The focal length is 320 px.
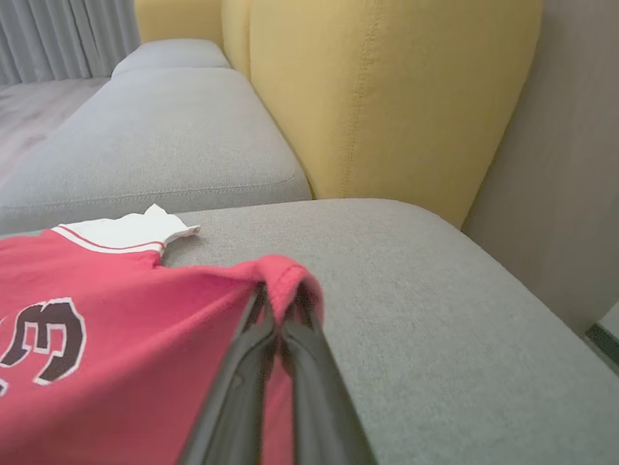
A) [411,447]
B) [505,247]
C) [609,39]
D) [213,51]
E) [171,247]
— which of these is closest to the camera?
[411,447]

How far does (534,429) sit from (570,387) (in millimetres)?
59

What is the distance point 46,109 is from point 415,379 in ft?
9.08

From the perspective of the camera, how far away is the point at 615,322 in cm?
67.1

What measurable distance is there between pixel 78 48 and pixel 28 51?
1.416 feet

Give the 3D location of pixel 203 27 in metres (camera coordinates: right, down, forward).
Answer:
(-0.747, -1.439, 2.258)

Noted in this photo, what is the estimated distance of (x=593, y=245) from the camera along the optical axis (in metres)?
0.52

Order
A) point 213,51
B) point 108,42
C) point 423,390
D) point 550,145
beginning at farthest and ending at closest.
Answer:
1. point 108,42
2. point 213,51
3. point 550,145
4. point 423,390

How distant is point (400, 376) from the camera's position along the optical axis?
8.85 inches

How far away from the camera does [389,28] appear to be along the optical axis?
449 millimetres

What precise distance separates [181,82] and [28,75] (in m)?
2.90

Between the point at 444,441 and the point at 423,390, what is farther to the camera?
the point at 423,390

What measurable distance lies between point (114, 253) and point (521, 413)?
0.35m

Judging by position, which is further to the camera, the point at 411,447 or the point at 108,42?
the point at 108,42

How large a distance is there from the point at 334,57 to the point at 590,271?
544 mm

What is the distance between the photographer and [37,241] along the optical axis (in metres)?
0.28

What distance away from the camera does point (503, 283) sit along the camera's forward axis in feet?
1.12

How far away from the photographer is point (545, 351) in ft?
0.88

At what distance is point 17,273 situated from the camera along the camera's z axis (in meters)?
0.24

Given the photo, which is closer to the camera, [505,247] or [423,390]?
[423,390]

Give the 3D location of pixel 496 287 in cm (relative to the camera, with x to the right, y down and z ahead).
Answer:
(18.6, 5.6, 33.2)

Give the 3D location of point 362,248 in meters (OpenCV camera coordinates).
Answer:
(0.057, 0.018, 0.350)

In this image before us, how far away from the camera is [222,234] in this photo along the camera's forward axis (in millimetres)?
350
